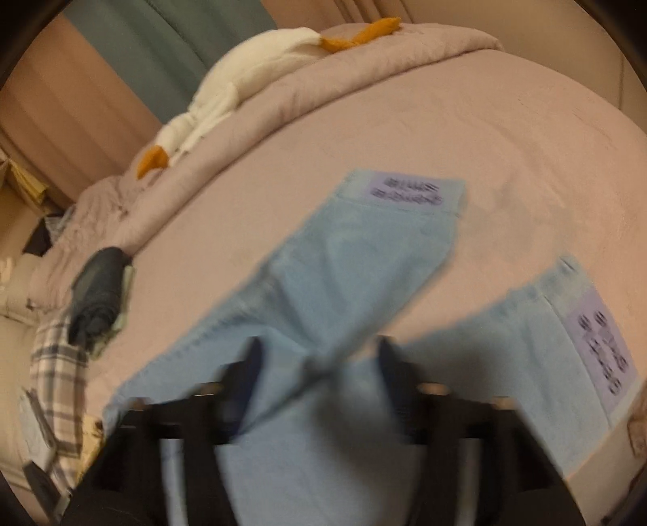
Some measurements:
> Which is closer to where the photo was taken from, the point at column 439, row 364 or the point at column 194, row 474?
the point at column 194, row 474
> In terms of distance to the camera, which is greater: the point at column 108, row 314 or the point at column 391, row 387?
the point at column 108, row 314
> Looking from the camera, how much further away is the point at column 362, row 153 than the point at column 360, row 332?
0.116m
> camera to the point at column 267, row 412 distance pls
0.194m
> How distant is the point at column 194, row 474 from the point at column 439, row 364?
0.162m
